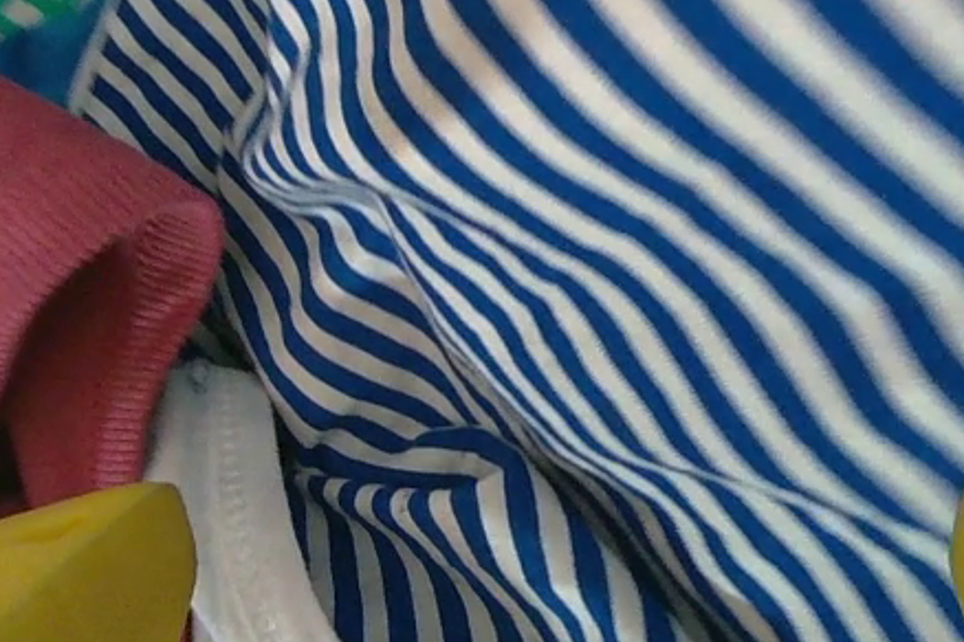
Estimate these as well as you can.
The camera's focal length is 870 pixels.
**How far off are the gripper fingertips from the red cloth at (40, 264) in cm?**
10.0

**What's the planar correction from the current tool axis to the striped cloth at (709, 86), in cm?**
1.5 to the right; 4.3 up

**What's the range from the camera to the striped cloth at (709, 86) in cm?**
9.1

